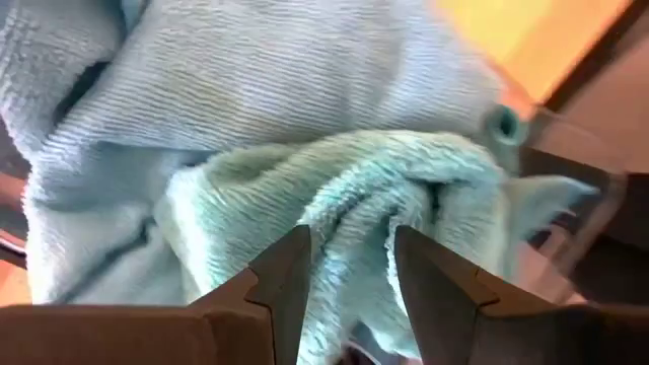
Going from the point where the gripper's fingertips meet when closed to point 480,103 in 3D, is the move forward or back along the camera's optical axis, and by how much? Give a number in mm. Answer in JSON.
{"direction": "forward", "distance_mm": 32}

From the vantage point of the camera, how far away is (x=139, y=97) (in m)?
0.115

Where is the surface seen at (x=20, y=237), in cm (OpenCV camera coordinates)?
(-19.3, 3.3, 20.5)

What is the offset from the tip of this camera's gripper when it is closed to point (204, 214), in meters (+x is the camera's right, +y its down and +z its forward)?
(-0.054, -0.009, 0.008)

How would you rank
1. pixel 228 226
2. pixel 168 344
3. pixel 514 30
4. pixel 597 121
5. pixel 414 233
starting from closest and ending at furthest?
pixel 168 344 < pixel 414 233 < pixel 228 226 < pixel 514 30 < pixel 597 121

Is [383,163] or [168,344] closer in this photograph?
[168,344]

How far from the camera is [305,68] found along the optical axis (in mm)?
126

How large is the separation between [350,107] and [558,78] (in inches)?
9.12

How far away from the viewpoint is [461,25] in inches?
9.33

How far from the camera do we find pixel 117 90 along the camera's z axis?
0.115m

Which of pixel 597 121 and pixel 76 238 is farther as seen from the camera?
pixel 597 121

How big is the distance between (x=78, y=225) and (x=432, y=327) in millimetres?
132

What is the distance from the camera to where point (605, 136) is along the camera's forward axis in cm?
29.2

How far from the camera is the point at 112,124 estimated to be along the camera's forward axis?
11.5 centimetres

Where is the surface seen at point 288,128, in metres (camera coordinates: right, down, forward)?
(-0.015, -0.022, 0.128)

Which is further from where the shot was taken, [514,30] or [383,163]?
[514,30]

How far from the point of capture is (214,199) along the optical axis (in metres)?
0.116

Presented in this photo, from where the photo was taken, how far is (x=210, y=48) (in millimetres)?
122

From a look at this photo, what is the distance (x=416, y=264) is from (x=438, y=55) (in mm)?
93

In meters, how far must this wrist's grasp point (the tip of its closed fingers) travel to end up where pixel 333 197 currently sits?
0.017

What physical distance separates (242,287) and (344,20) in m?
0.111

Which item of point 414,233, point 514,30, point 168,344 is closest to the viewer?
point 168,344

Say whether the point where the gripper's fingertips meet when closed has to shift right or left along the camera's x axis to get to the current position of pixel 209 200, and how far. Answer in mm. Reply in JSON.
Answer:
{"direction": "left", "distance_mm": 52}

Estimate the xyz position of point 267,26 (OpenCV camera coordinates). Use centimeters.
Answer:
(-2.3, -6.1, 12.6)

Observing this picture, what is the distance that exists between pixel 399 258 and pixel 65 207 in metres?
0.125

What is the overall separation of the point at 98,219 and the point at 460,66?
0.526 feet

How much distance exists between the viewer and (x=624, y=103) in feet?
0.935
